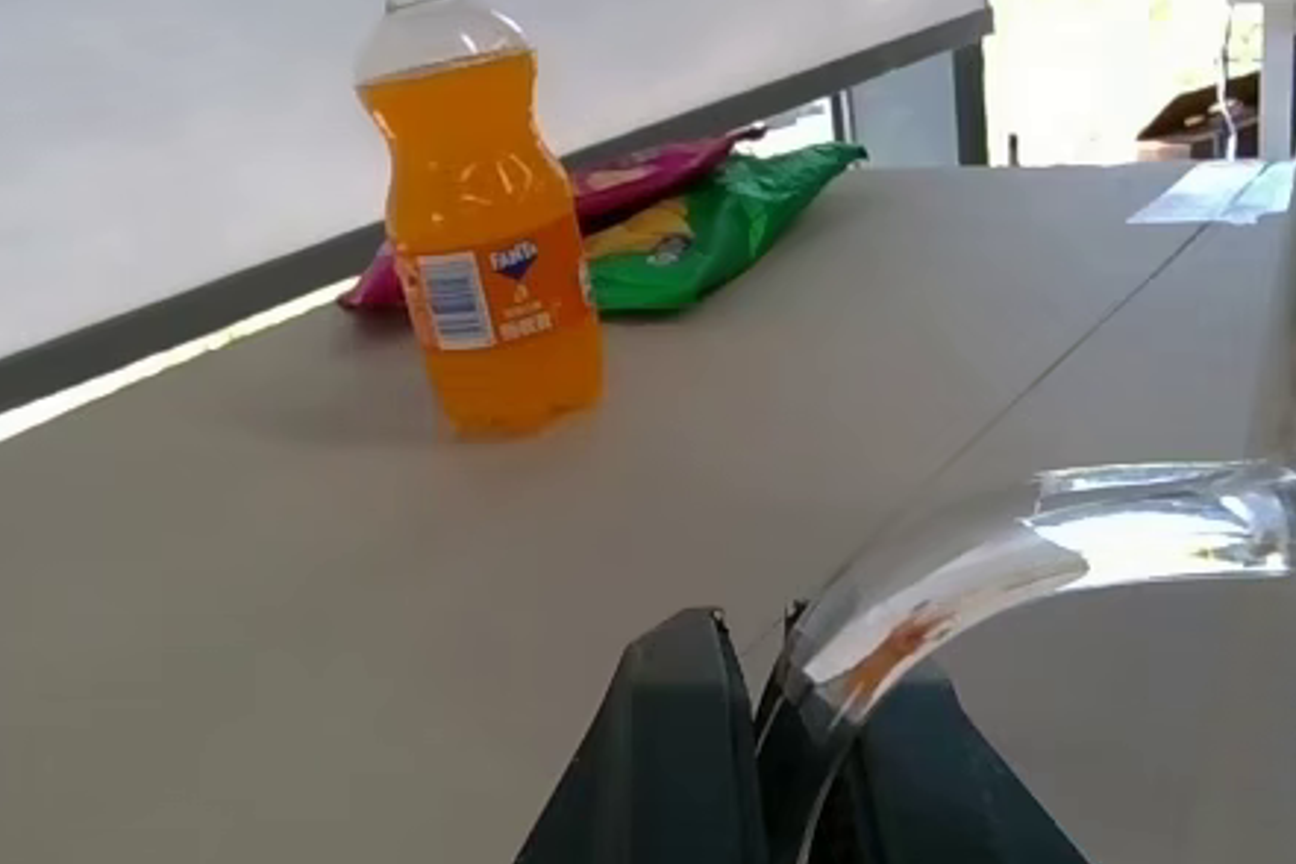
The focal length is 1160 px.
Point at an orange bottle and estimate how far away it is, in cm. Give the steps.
Pixel: (477, 195)
Edges: (388, 187), (552, 154)
Size in pixels = √((552 - 388)² + (187 - 154)²) = 167 px
Physical size ≈ 5.6 cm
Depth = focal length × physical size / size in pixels = 1160 × 5.6 / 167 = 38.9 cm
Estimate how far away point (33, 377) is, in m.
0.657
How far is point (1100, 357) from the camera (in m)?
0.372
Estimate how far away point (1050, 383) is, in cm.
36.0
